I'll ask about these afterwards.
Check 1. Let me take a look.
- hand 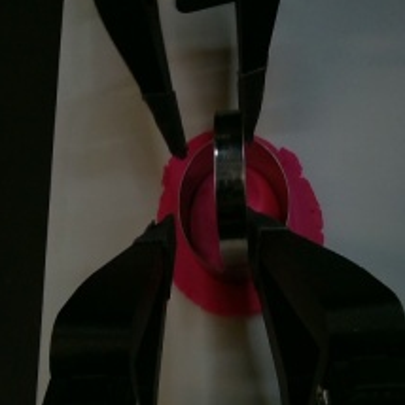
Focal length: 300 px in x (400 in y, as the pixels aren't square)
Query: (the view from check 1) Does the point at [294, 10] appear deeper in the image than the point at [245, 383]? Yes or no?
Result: yes
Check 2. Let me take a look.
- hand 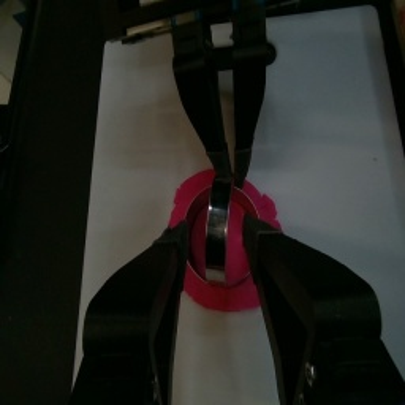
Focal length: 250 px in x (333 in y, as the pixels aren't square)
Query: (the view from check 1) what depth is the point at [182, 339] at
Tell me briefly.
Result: Approximately 17.1 cm.
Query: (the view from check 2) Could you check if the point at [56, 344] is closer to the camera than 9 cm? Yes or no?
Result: no
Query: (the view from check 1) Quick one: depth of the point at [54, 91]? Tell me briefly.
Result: The point at [54, 91] sits about 22.9 cm away.
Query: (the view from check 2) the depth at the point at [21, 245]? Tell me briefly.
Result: The depth is 23.7 cm.
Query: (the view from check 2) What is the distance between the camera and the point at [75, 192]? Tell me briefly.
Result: The camera is 24.2 cm from the point at [75, 192].
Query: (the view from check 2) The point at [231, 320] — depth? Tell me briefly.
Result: 19.5 cm from the camera.
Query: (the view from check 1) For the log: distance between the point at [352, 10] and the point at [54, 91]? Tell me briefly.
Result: ~22.9 cm
